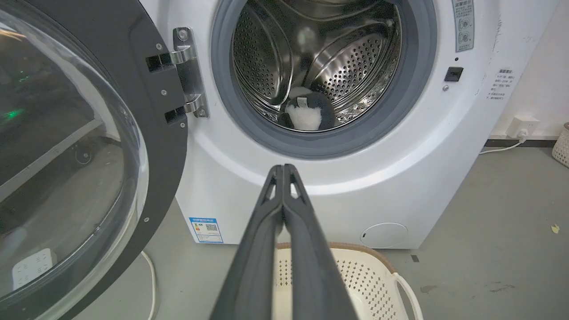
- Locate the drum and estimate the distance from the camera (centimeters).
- (350,66), 69.6 cm
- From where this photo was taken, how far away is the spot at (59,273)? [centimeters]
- 24.7 cm
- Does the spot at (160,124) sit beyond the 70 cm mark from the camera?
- No
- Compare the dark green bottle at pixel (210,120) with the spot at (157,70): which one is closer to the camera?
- Not in view
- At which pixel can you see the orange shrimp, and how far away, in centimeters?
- Not in frame
